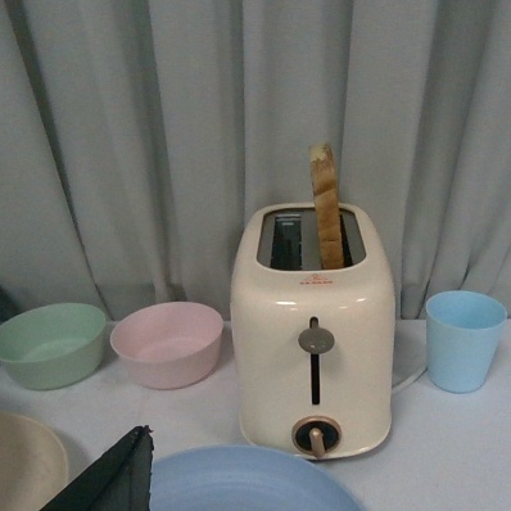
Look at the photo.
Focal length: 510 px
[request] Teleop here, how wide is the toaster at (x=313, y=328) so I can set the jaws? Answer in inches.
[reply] 4.8 inches
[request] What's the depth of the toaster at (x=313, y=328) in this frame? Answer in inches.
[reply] 14.2 inches
